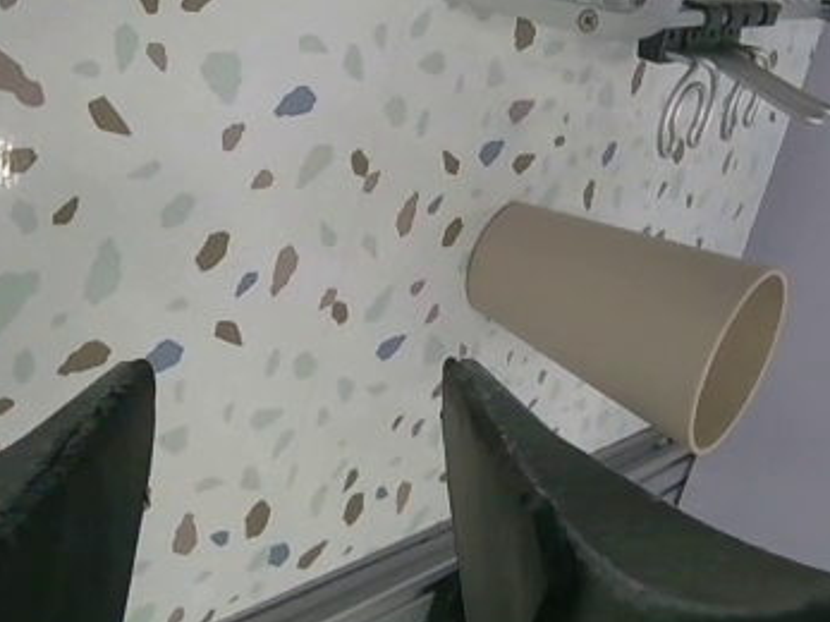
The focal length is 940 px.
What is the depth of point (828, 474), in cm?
77.5
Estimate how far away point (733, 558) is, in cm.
7.2
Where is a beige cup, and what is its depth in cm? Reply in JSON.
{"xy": [668, 326], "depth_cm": 38.4}
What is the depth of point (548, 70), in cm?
45.5
